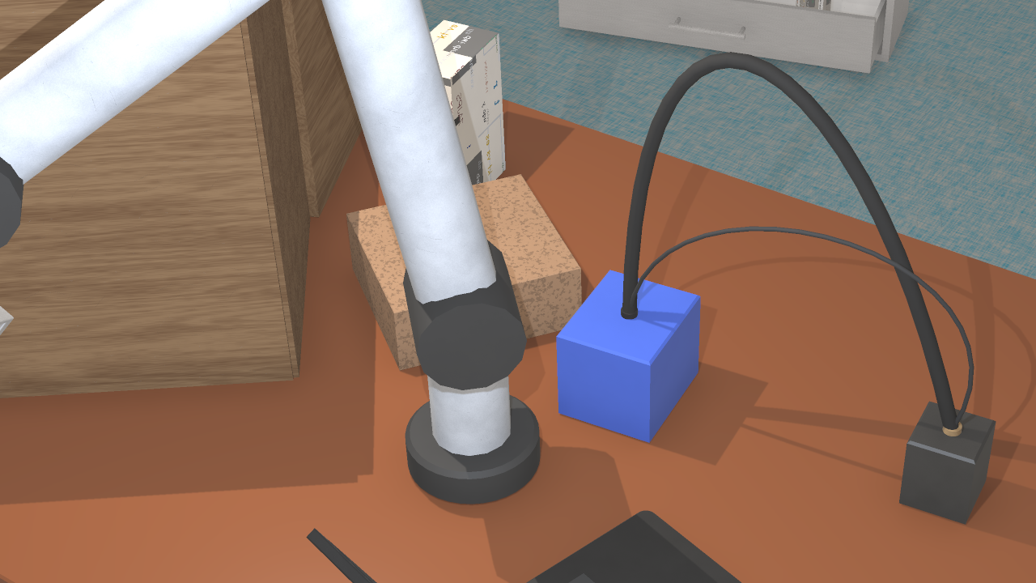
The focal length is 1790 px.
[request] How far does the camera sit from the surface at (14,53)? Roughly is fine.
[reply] It's roughly 1.3 metres from the lens.
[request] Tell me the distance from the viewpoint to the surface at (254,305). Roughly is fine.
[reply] The depth is 1.5 metres.
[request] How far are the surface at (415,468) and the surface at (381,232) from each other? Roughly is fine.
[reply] The distance is about 0.3 metres.
